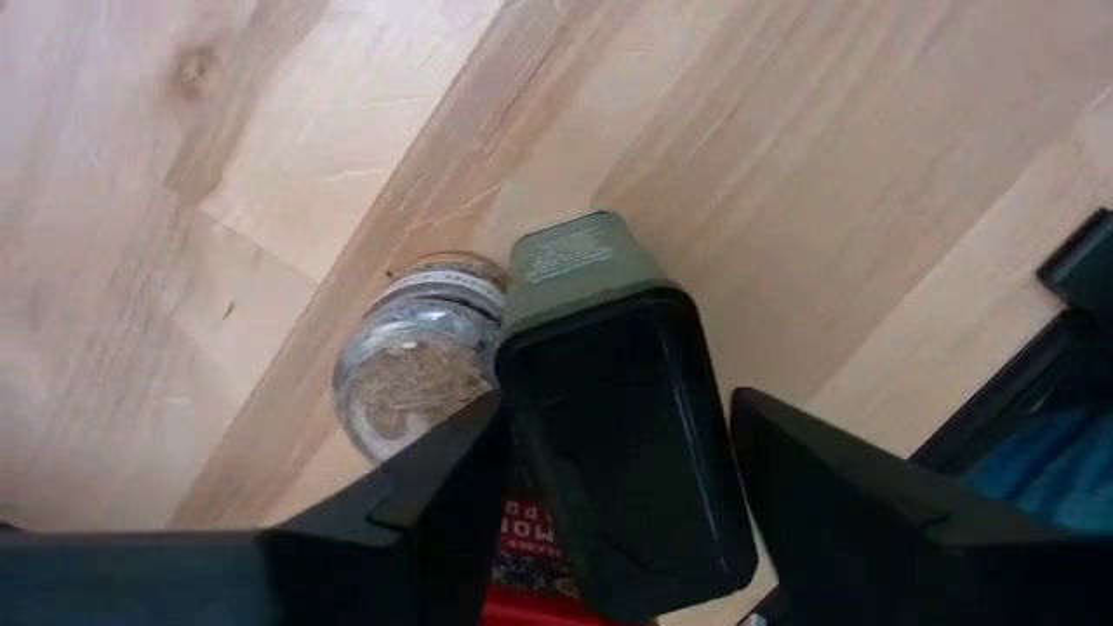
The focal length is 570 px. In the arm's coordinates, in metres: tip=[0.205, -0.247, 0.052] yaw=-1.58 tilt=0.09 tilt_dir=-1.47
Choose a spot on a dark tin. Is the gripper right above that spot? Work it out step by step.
Dark tin: pixel (618, 437)
Going straight down, the gripper lands at: (613, 416)
Error right in the picture ≈ -0.003 m
Error up in the picture ≈ 0.009 m, after correcting for the viewing angle (in raw pixels, the point is below the landing spot)
Picture right, in the arm's axes = (cos(yaw), sin(yaw)) = (cos(-1.58), sin(-1.58)) = (-0.009, -1.000)
Picture up, in the arm's axes = (-sin(yaw), cos(yaw)) = (1.000, -0.009)
Move = error right * picture right + error up * picture up = -0.003 * (-0.009, -1.000) + 0.009 * (1.000, -0.009) = (0.009, 0.003) m
New position = tip + move = (0.205, -0.247) + (0.009, 0.003) = (0.214, -0.244) m
Distance to move = sqrt(0.009^2 + 0.003^2) = 0.009 m
Lined up (within 0.02 m)? 0.009 < 0.02, so yes
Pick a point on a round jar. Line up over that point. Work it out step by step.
Round jar: pixel (409, 367)
Going straight down, the gripper lands at: (613, 416)
Error right in the picture ≈ -0.039 m
Error up in the picture ≈ 0.009 m
Picture right, in the arm's axes = (cos(yaw), sin(yaw)) = (cos(-1.58), sin(-1.58)) = (-0.009, -1.000)
Picture up, in the arm's axes = (-sin(yaw), cos(yaw)) = (1.000, -0.009)
Move = error right * picture right + error up * picture up = -0.039 * (-0.009, -1.000) + 0.009 * (1.000, -0.009) = (0.009, 0.039) m
New position = tip + move = (0.205, -0.247) + (0.009, 0.039) = (0.214, -0.208) m
Distance to move = sqrt(0.009^2 + 0.039^2) = 0.040 m
Lined up before the move (within 0.02 m)? 0.040 >= 0.02, so no
